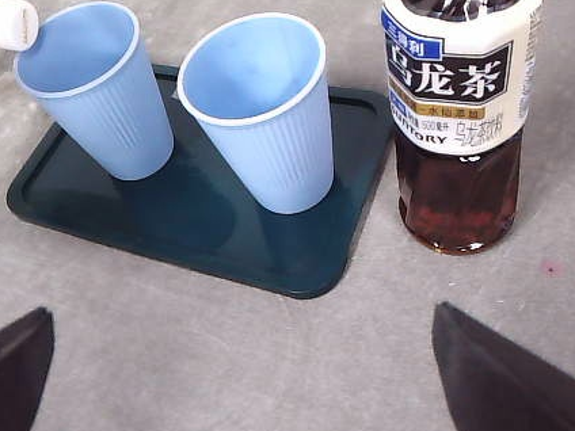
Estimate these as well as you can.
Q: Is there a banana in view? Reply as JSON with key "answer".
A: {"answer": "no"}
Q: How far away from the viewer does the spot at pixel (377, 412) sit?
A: Somewhere near 13.0 in.
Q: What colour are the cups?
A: Light blue
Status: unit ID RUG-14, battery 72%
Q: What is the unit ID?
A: RUG-14
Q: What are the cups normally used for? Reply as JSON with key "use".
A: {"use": "holding drinks"}
